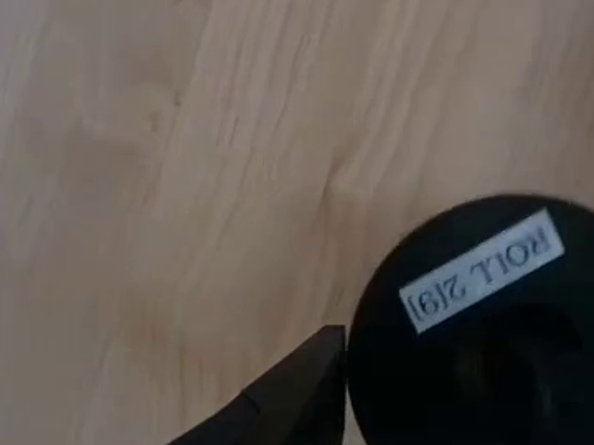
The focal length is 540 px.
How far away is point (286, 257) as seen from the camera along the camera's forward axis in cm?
14.6

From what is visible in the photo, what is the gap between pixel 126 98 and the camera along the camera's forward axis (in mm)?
156

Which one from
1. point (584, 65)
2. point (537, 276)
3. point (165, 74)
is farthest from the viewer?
point (165, 74)

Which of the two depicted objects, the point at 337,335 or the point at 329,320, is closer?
the point at 337,335

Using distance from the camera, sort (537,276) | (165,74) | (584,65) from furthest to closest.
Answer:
(165,74)
(584,65)
(537,276)

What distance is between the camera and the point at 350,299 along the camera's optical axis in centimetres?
14.2

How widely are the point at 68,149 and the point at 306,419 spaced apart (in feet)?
0.388

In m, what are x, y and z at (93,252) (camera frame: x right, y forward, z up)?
(-0.055, 0.155, -0.009)

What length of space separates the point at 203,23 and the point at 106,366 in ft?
0.319

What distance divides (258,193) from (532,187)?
0.073 meters

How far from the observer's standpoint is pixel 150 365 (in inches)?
5.95

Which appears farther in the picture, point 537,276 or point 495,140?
point 495,140

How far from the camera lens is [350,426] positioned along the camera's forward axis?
14.0cm

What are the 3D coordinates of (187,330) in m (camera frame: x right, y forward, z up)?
(-0.029, 0.150, -0.030)

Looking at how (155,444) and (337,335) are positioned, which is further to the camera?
(155,444)

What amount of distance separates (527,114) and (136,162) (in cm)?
10.6

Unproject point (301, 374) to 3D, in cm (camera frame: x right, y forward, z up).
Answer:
(0.1, 8.0, -2.3)

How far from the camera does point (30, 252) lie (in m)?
0.159

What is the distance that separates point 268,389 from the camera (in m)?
0.075

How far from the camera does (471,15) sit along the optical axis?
5.50 inches

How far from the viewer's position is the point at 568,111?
0.134 m

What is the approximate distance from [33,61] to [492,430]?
15.2 cm

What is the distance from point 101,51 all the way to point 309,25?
0.057 m
